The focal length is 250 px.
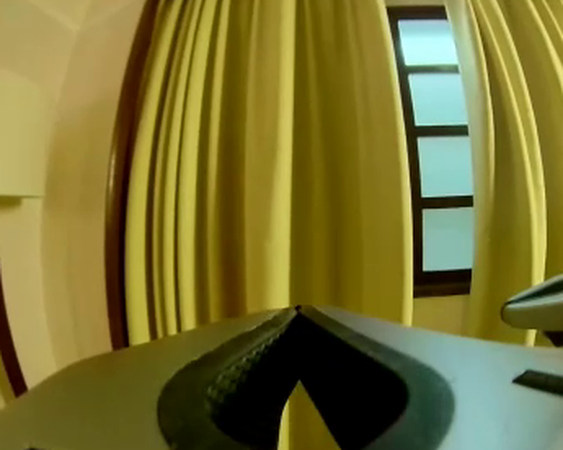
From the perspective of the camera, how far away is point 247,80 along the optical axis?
68.5 cm

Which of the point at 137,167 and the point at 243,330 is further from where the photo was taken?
the point at 137,167

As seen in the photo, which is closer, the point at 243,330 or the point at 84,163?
the point at 243,330

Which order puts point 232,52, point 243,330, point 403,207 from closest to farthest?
point 243,330
point 403,207
point 232,52

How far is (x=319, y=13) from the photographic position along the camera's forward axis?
2.152ft

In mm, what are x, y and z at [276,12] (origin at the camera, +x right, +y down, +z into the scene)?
(-28, -696, 629)

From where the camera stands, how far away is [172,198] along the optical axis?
0.730m

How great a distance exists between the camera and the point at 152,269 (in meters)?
0.782

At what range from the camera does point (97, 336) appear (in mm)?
804

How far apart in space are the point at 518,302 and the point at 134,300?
948 mm

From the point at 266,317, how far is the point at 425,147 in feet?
2.921

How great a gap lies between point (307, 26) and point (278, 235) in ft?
2.262

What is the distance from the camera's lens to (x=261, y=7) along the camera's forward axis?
2.134 ft

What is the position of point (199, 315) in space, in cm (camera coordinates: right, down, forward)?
(-26.0, 29.3, 77.1)

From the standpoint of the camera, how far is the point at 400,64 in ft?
2.485

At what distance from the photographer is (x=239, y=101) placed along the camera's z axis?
2.338 feet

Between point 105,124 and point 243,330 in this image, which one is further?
point 105,124

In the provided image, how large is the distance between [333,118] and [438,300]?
71.4 centimetres

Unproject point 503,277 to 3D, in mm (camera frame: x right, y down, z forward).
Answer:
(638, 181, 567)

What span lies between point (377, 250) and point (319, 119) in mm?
415

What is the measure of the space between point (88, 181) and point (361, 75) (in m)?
1.005

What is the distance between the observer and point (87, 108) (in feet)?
2.620

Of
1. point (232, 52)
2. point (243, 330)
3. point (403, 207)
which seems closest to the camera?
point (243, 330)
